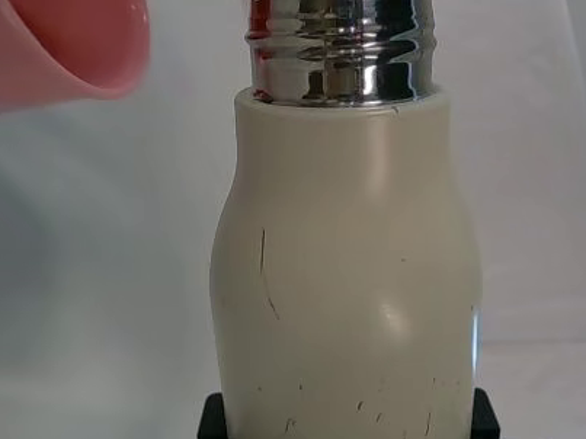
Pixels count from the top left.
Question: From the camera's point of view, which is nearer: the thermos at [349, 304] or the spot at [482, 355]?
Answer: the thermos at [349, 304]

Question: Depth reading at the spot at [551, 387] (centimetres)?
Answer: 53.0 cm

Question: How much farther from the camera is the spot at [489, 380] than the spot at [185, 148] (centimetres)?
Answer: 17.1 cm

